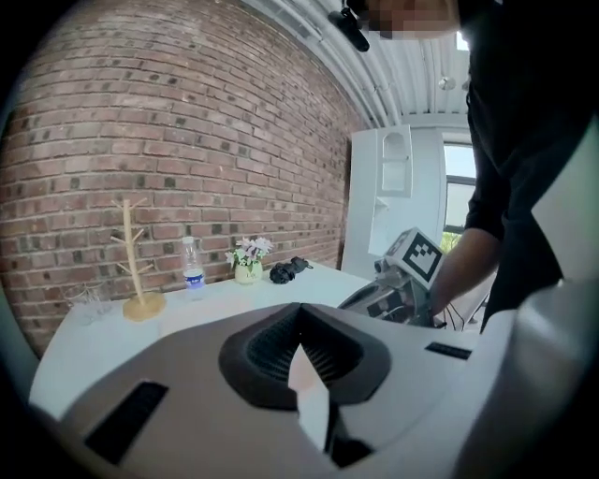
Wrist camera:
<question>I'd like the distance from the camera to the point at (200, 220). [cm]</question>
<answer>48.7 cm</answer>
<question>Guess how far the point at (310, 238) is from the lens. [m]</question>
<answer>1.026 m</answer>
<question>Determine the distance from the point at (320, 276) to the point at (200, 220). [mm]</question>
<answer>603 mm</answer>
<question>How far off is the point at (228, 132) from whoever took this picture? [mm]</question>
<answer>491 mm</answer>
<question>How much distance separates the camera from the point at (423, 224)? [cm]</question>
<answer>172.6 cm</answer>
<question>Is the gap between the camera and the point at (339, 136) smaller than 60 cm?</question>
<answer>no</answer>
